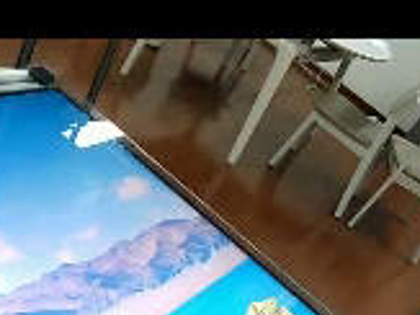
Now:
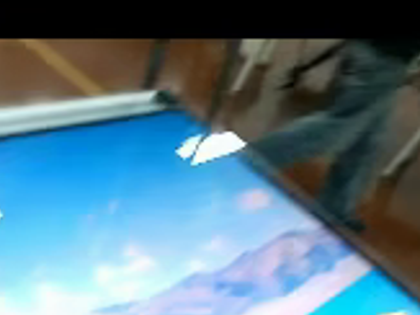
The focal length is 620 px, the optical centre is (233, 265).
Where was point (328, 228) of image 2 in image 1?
[207, 217]
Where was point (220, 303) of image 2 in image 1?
[90, 295]
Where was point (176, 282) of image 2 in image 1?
[43, 273]
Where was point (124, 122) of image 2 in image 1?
out of view
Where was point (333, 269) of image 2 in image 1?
[210, 259]
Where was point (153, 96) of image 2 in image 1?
[27, 74]
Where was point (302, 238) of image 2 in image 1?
[182, 227]
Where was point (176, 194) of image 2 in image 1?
[48, 180]
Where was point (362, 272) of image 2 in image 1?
[237, 261]
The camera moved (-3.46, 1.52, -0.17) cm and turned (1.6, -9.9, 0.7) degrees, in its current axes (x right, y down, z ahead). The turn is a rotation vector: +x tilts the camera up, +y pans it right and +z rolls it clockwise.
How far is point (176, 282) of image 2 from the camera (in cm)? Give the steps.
Same point in image 1: (43, 273)
Lens distortion: small
With the camera's turn undone = (43, 273) rotated by (-1.6, 9.9, -0.7) degrees = (155, 291)
Parallax in x = 155 - 176 = -21 px
Pixels from centre = 155 - 233 = -78 px
Depth = (focal length * move right - pixels from centre * move ahead) / parallax = (620 * (-3.46) - (-78) * (-0.17)) / (-21) = (-2145.2 - 13.26) / (-21) = -2158.46 / (-21) = 102.8 cm
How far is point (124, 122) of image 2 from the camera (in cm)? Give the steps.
Same point in image 1: out of view, so can't triangulate
Depth ≈ 139.2 cm
